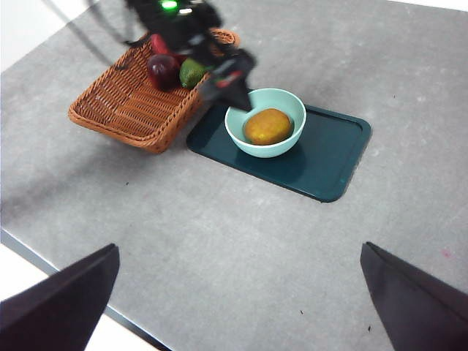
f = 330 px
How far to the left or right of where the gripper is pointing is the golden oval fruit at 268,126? right: 0.043 metres
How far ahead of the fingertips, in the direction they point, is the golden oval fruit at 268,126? 0.375 metres
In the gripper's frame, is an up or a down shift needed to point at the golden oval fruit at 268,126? down
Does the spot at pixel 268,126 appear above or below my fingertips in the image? above
